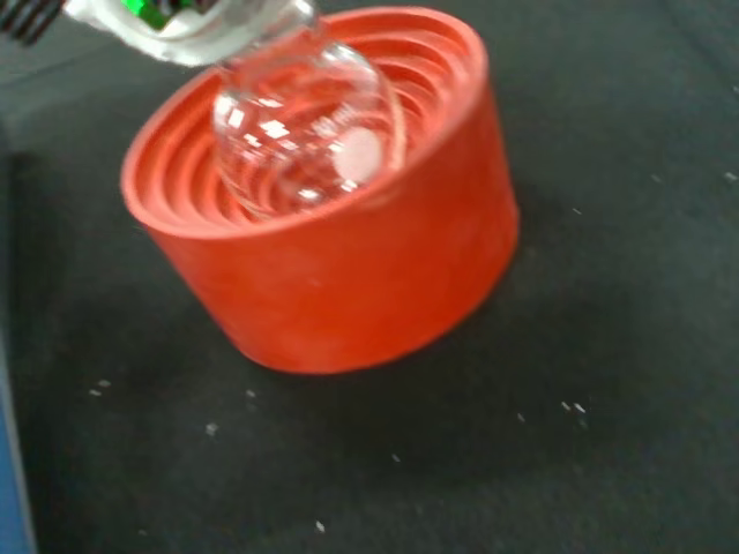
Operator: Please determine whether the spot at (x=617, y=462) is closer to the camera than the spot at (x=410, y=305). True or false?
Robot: true
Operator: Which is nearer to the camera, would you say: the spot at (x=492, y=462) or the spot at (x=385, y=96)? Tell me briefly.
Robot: The spot at (x=492, y=462) is the nearer one.
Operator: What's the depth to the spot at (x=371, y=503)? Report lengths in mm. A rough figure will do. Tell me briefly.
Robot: The camera is 149 mm from the spot at (x=371, y=503).
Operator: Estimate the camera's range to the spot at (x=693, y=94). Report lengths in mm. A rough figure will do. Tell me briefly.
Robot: Looks like 210 mm.
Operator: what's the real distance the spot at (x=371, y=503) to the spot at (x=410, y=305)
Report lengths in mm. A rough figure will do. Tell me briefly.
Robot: Approximately 45 mm.
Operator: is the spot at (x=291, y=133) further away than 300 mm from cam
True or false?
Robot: false
